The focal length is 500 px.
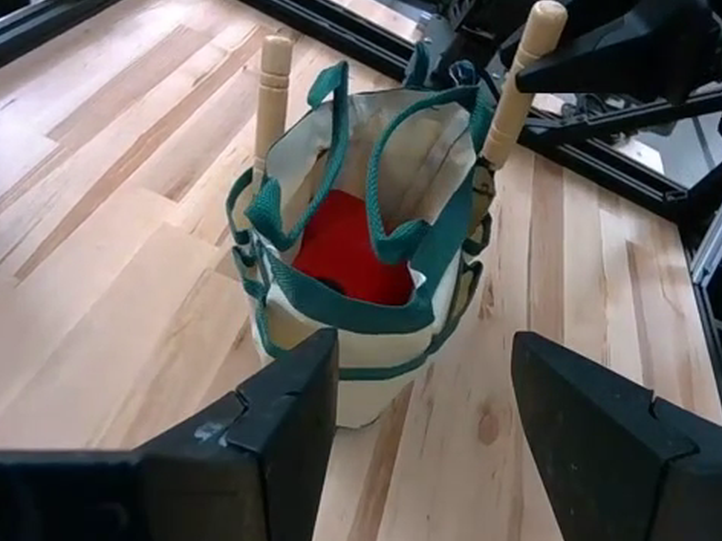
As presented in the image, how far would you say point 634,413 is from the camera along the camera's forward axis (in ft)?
0.220

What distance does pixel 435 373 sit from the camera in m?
0.385

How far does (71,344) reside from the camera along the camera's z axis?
306mm

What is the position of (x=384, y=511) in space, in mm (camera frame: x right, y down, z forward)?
(15, 151, 309)

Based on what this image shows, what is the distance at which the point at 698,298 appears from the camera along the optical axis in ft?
1.880

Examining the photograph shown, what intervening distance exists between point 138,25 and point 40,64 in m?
0.119

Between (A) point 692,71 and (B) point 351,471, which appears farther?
(B) point 351,471

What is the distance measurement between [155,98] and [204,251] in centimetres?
17.8

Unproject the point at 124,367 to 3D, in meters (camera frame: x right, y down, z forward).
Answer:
(-0.145, 0.060, 0.308)

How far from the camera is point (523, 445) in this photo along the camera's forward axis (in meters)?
0.372

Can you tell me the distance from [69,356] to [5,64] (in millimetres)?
277

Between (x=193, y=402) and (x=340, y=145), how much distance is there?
0.598 ft

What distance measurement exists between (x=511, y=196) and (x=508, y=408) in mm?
267

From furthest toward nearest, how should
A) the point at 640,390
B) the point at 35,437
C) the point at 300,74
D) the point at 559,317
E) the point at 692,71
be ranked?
the point at 300,74
the point at 559,317
the point at 35,437
the point at 692,71
the point at 640,390

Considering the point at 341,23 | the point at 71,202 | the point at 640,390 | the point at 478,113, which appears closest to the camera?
the point at 640,390

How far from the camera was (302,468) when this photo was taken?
0.250 ft

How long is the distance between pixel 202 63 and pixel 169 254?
250 millimetres

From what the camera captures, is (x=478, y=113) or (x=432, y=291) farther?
(x=478, y=113)

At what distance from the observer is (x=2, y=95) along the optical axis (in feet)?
1.311

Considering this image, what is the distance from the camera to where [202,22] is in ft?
1.828

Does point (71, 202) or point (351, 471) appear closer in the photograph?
point (351, 471)

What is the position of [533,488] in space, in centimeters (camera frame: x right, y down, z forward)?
(12.5, 15.9, 35.3)

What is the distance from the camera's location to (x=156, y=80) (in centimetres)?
47.6
